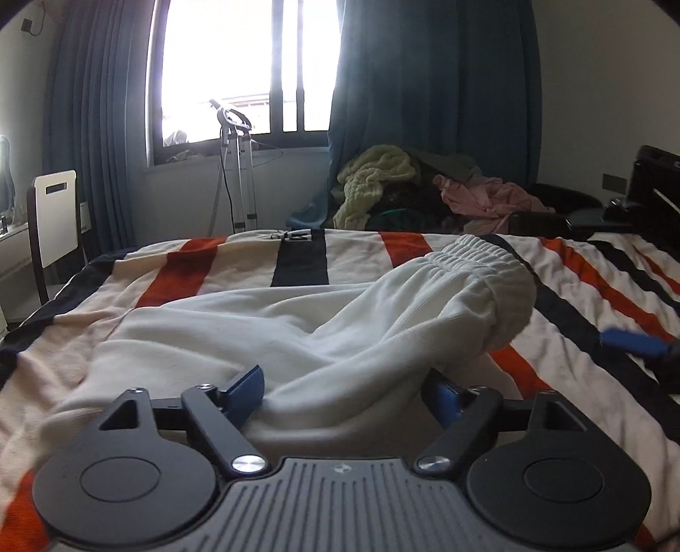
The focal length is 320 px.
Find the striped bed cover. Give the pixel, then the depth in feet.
(x=574, y=272), 1.9 ft
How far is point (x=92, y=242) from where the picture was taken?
4.8 ft
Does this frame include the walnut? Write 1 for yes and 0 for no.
0
